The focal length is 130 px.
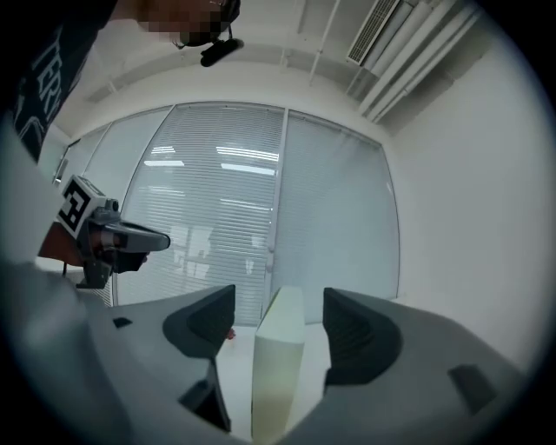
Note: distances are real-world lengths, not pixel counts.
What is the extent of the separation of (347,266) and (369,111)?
236.5 cm

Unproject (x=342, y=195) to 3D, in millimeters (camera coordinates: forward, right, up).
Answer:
(1015, 534, 207)

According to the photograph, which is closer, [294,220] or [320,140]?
[294,220]

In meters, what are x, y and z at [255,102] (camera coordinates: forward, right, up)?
(1.083, -0.234, 1.240)

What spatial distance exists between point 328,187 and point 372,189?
550 millimetres

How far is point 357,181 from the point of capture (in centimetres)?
110.7

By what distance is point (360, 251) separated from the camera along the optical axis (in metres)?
0.921

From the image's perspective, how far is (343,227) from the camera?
0.940 metres

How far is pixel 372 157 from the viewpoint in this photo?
1.284m

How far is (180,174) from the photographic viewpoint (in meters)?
0.780

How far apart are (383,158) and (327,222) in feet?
4.570

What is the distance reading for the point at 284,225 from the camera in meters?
0.841

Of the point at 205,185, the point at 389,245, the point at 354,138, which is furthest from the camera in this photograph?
the point at 354,138

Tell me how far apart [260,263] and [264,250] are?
0.265 ft

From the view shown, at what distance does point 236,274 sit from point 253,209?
1.333 ft

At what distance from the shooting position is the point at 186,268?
0.653 meters

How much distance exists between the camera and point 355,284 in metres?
0.845

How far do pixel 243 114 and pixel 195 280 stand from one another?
1.427m

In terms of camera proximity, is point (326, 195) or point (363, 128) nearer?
point (326, 195)

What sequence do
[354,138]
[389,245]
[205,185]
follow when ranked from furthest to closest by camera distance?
[354,138], [389,245], [205,185]

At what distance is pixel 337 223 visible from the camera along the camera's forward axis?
93.5 centimetres

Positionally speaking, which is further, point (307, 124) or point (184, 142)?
point (307, 124)

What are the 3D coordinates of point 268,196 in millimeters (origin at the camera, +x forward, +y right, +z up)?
(860, -69, 160)
